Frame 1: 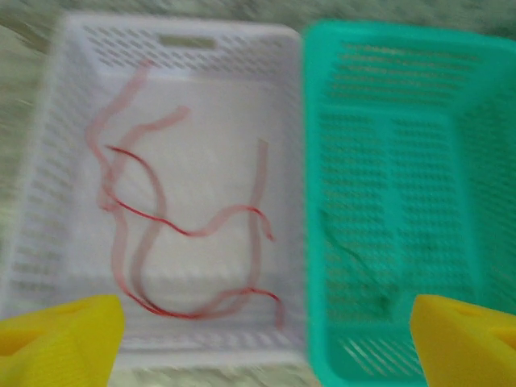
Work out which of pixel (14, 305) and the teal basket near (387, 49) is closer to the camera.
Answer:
pixel (14, 305)
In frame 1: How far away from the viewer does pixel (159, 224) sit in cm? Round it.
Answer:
35 centimetres
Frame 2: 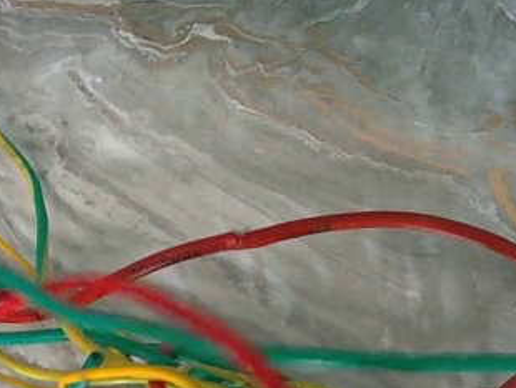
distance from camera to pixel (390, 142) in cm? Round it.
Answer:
15 centimetres
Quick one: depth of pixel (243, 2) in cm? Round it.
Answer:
16 centimetres
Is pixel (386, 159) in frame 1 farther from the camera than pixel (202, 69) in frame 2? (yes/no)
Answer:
yes
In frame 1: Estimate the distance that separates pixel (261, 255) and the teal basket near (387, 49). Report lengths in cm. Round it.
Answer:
27 centimetres
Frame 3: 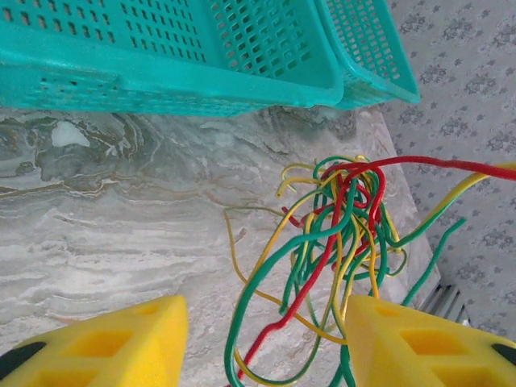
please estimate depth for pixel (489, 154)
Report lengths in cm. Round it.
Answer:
59 centimetres
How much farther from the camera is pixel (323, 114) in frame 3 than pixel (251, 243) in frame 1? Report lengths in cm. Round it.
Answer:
10 centimetres
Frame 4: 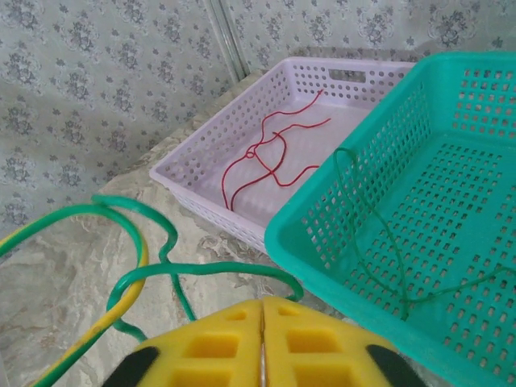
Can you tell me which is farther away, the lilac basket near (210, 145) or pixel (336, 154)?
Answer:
the lilac basket near (210, 145)
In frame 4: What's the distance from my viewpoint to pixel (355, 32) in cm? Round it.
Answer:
54 centimetres
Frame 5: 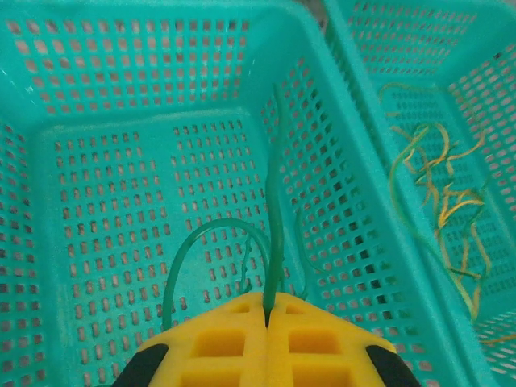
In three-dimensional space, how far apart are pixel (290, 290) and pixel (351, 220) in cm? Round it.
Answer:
9 centimetres
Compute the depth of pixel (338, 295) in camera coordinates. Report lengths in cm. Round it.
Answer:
25 centimetres
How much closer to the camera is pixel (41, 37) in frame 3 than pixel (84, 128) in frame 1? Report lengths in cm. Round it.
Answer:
26 centimetres
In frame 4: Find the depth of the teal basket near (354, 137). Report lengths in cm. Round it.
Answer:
33 centimetres
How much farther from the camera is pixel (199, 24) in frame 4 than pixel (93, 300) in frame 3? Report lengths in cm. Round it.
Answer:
52 centimetres
